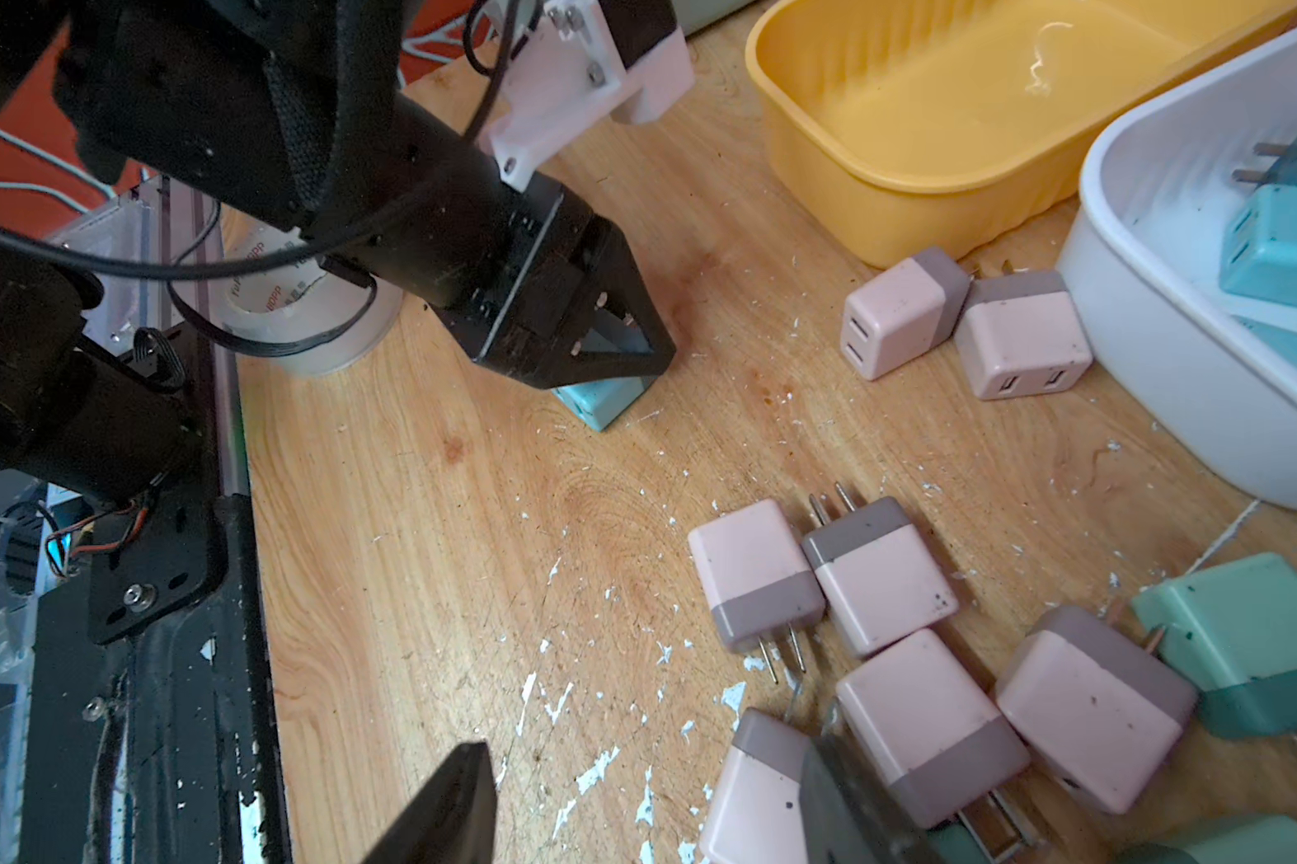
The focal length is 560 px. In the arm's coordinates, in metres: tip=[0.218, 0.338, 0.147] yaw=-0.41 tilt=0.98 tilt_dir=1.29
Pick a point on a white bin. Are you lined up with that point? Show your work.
White bin: pixel (1139, 188)
Going straight down, the gripper lands at: (714, 777)
Gap right in the picture ≈ 0.206 m
Gap up in the picture ≈ 0.220 m
Picture right, in the arm's axes = (cos(yaw), sin(yaw)) = (cos(-0.41), sin(-0.41)) = (0.917, -0.399)
Picture up, in the arm's axes = (-sin(yaw), cos(yaw)) = (0.399, 0.917)
Move = gap right × picture right + gap up × picture up = 0.206 × (0.917, -0.399) + 0.220 × (0.399, 0.917) = (0.277, 0.120) m
Target = tip + move = (0.218, 0.338) + (0.277, 0.120) = (0.495, 0.458) m
Distance to move = √(0.277² + 0.120²) = 0.302 m
Lined up (within 0.02 m)? 0.302 ≥ 0.02, so no
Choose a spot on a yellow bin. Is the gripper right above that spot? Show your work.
Yellow bin: pixel (941, 85)
Going straight down, the gripper lands at: (714, 777)
Gap right in the picture ≈ 0.158 m
Gap up in the picture ≈ 0.352 m
Picture right, in the arm's axes = (cos(yaw), sin(yaw)) = (cos(-0.41), sin(-0.41)) = (0.917, -0.399)
Picture up, in the arm's axes = (-sin(yaw), cos(yaw)) = (0.399, 0.917)
Move = gap right × picture right + gap up × picture up = 0.158 × (0.917, -0.399) + 0.352 × (0.399, 0.917) = (0.285, 0.260) m
Target = tip + move = (0.218, 0.338) + (0.285, 0.260) = (0.503, 0.598) m
Distance to move = √(0.285² + 0.260²) = 0.386 m
Lined up (within 0.02 m)? 0.386 ≥ 0.02, so no
